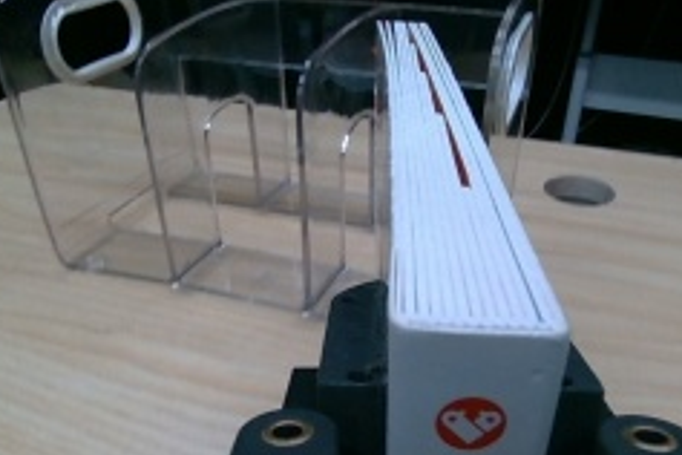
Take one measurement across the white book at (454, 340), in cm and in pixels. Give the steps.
True size ≈ 1.8 cm
Opposite edges: (389, 341), (568, 340)
Size in pixels = √((568 - 389)² + (341 - 340)²) = 179 px
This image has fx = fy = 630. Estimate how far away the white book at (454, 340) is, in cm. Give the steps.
Distance = focal length · true size / size in pixels = 630 · 1.8 / 179 = 6.3 cm
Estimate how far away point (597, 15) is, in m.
1.638
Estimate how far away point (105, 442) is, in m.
0.258
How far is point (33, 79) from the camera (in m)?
0.314
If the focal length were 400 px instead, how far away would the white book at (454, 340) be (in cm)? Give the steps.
Distance = focal length · true size / size in pixels = 400 · 1.8 / 179 = 4.0 cm
